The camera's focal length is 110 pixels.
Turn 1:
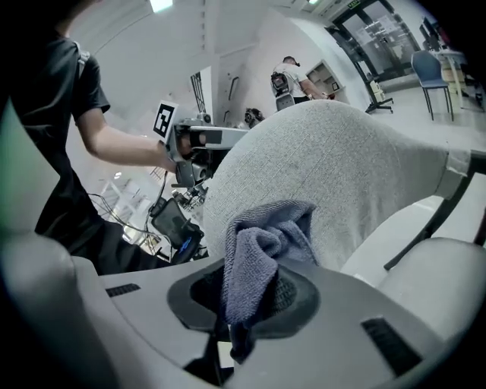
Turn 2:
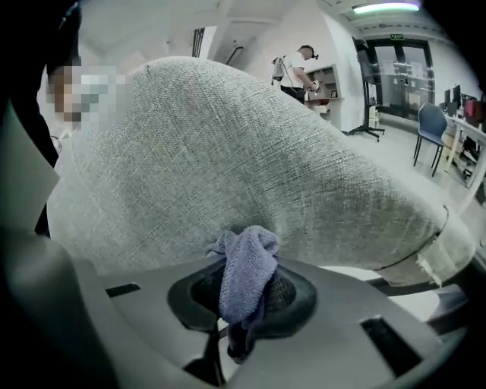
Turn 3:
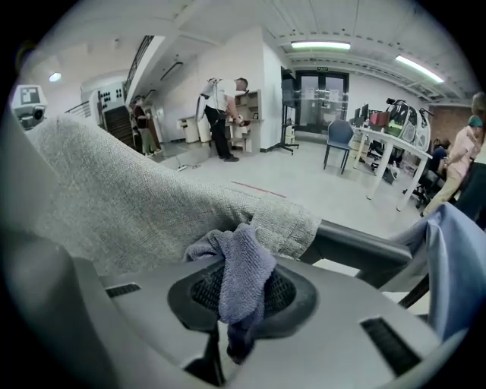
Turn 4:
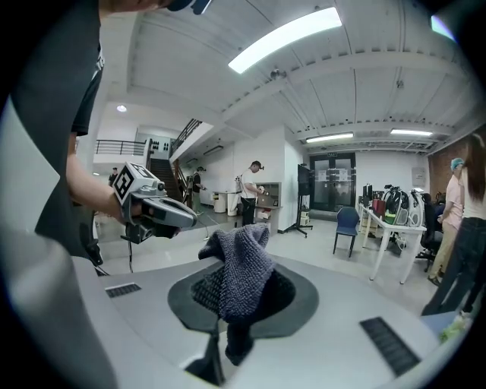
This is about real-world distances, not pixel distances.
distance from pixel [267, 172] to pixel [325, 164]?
around 326cm
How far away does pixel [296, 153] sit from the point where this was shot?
around 343cm
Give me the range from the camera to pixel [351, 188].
around 366cm
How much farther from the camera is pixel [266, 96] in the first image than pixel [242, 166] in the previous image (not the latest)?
97cm
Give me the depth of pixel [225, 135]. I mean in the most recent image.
around 359cm
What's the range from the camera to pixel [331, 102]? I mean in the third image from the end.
around 137cm
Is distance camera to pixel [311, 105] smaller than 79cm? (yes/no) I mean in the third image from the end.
no
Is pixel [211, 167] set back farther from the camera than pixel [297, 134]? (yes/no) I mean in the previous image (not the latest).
no
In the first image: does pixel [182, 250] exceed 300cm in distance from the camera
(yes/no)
no
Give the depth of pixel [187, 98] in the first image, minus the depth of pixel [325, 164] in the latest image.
101cm
